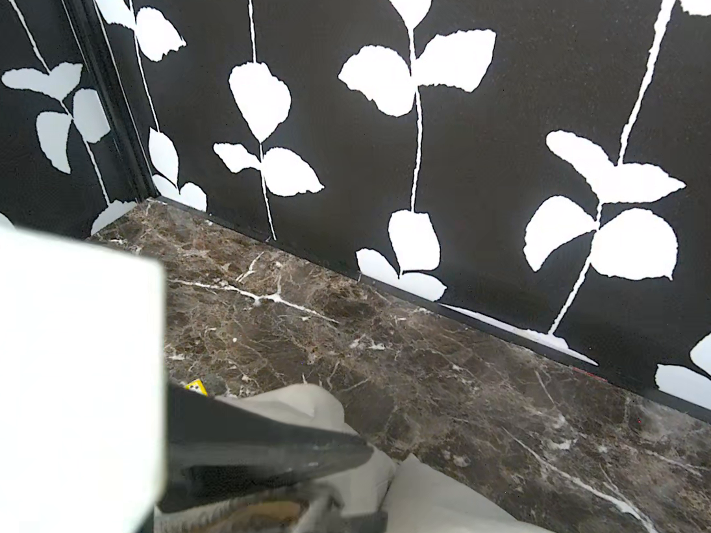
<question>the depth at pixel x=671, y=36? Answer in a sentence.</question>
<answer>Pixel x=671, y=36 sits 367 millimeters from the camera.</answer>
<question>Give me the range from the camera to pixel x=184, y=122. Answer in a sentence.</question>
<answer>Along the camera's viewing axis, pixel x=184, y=122 is 690 millimeters out.</answer>
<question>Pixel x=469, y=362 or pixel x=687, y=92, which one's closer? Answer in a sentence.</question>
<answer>In this photo, of pixel x=687, y=92 and pixel x=469, y=362, the one closer to the camera is pixel x=687, y=92.</answer>
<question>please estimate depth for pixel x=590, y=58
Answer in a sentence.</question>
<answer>The distance between the lens and pixel x=590, y=58 is 399 millimeters.</answer>
